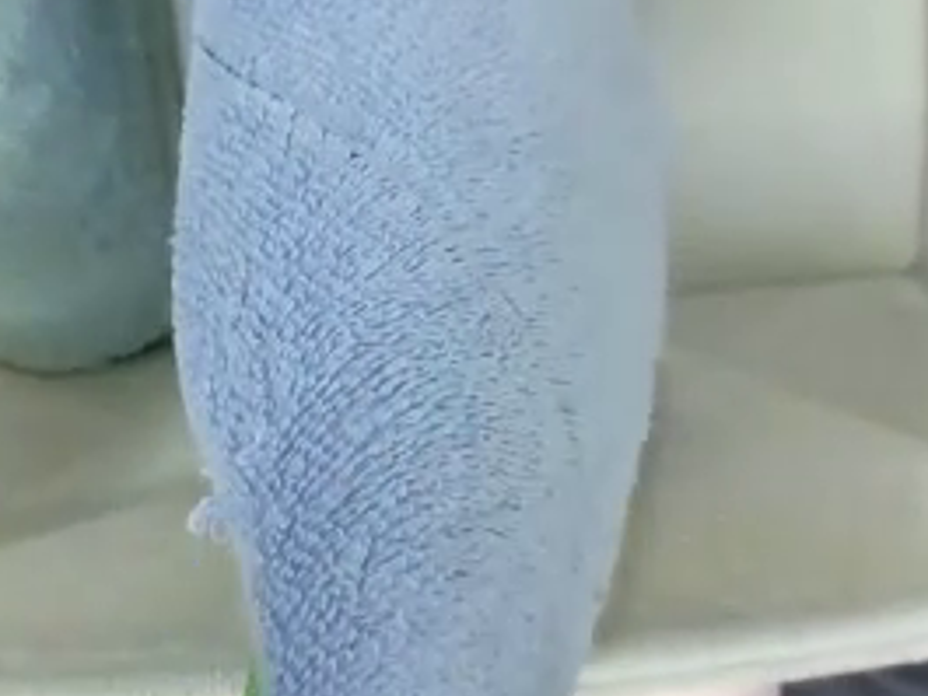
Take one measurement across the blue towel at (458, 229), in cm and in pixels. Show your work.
Actual size ≈ 5.9 cm
Edge pixels: (177, 238), (664, 224)
Size in the image = √((664 − 177)² + (238 − 224)²) = 487 px
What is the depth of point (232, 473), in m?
0.126
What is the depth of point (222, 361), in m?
0.132
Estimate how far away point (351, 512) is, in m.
0.117
